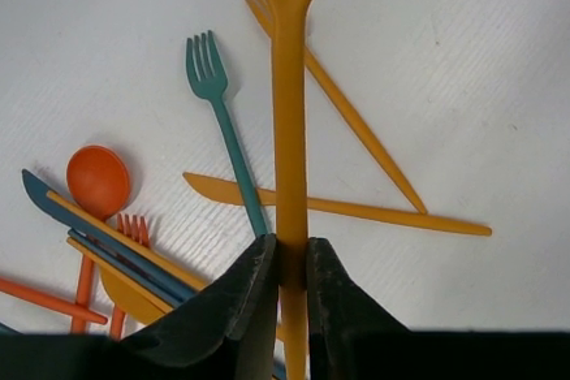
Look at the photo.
In a mirror-image copy of this photo, is the orange spoon located at (96, 172) to the right or left of the teal fork located at (206, 70)? -> right
When the teal fork located at (206, 70) is pulled away from the orange spoon located at (96, 172), which side of the teal fork located at (206, 70) goes first, right or left? -> right
